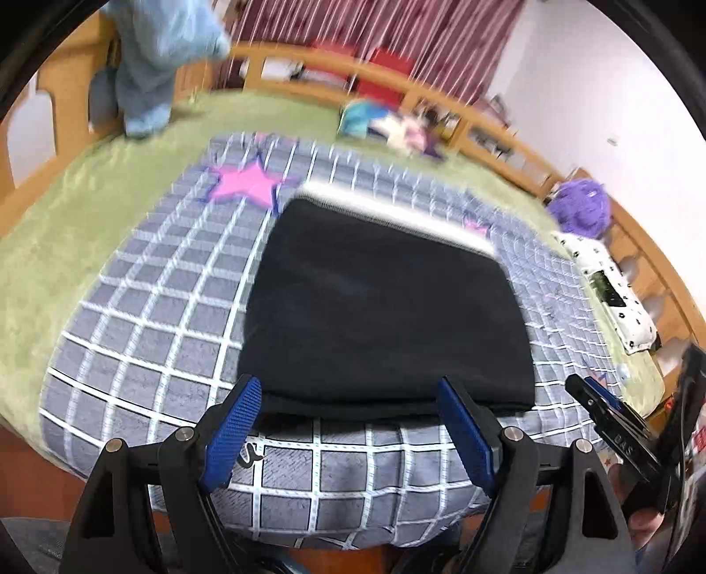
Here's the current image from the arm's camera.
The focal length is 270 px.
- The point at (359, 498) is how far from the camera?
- It's 17.8 centimeters away.
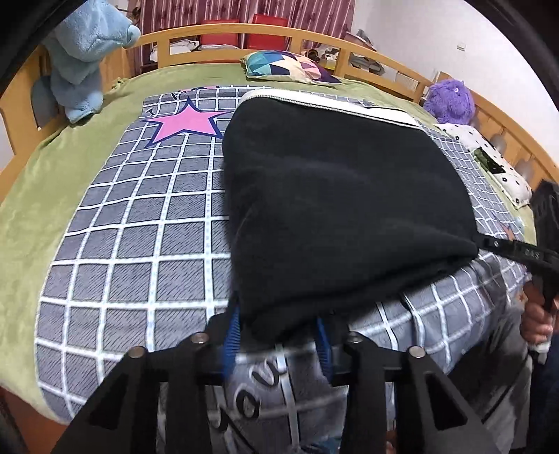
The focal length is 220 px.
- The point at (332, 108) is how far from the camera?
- It's 23.1 centimeters away.
